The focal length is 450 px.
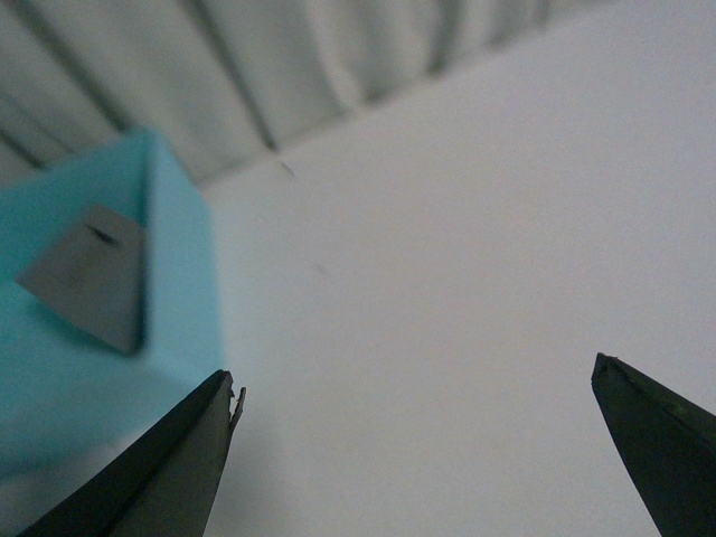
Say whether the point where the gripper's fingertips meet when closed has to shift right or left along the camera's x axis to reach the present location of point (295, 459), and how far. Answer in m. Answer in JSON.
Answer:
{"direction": "left", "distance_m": 0.052}

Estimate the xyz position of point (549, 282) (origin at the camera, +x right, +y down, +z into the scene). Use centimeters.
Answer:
(14.4, 0.7, 33.5)

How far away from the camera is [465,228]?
376 mm

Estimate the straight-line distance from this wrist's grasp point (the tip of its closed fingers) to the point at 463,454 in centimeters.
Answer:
22.0

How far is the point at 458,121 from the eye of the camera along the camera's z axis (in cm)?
44.2

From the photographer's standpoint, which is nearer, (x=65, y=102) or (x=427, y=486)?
(x=427, y=486)

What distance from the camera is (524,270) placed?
0.34 metres

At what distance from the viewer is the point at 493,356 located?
0.32 metres

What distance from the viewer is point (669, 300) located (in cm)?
30.6

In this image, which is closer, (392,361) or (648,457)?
(648,457)

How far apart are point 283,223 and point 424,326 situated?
0.575 ft

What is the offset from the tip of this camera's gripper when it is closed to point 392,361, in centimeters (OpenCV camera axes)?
(1.7, 4.3, 23.3)

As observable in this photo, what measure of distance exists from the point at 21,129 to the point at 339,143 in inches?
11.10

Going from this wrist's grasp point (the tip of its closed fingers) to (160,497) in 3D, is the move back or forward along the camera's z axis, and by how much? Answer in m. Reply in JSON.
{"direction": "back", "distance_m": 0.030}

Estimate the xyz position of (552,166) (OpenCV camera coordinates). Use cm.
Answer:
(16.9, -9.4, 38.7)

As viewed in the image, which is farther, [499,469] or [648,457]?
[499,469]

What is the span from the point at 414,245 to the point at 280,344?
0.456ft

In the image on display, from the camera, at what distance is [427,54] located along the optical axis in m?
0.47

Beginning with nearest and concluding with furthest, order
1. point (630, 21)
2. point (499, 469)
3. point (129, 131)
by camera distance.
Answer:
point (499, 469), point (129, 131), point (630, 21)

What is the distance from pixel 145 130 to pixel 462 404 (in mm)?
352

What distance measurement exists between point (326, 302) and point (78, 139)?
266mm

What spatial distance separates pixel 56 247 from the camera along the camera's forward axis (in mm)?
365

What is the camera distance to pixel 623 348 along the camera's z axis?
0.30 meters

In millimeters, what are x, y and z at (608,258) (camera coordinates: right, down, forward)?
(187, -11, 332)

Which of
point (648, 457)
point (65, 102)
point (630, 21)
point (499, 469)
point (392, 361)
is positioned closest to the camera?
point (648, 457)

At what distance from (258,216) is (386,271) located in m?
0.15

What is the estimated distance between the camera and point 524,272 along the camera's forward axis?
34.4 cm
